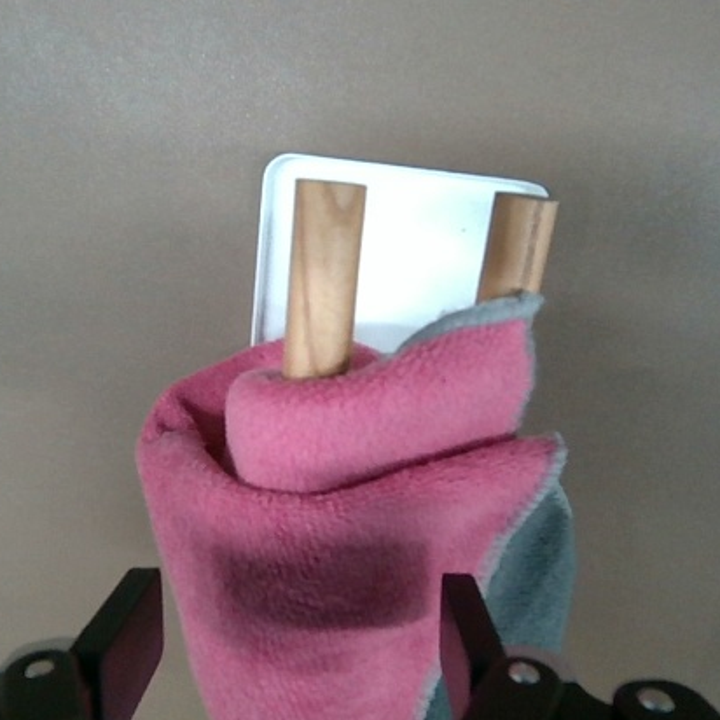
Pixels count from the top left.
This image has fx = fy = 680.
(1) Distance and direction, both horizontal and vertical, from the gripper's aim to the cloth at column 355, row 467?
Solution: Right: 0.5 inches; up: 1.6 inches.
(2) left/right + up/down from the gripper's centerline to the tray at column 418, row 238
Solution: Right: 1.5 inches; up: 4.1 inches.
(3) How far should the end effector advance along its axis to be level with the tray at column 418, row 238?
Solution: About 4.1 inches.
